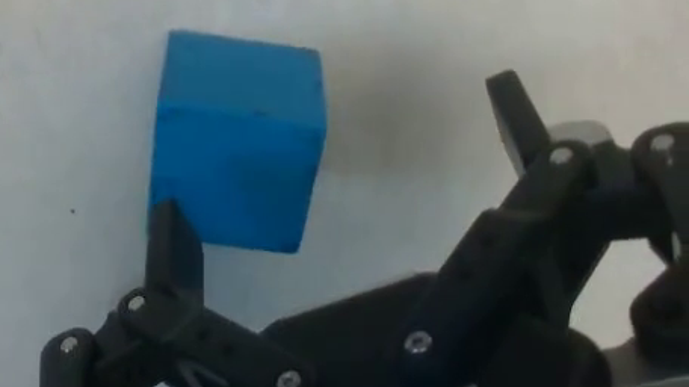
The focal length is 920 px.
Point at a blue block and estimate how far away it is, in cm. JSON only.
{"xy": [240, 121], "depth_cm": 25.9}
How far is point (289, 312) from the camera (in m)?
0.374
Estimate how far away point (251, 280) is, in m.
0.364
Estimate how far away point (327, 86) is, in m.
0.307
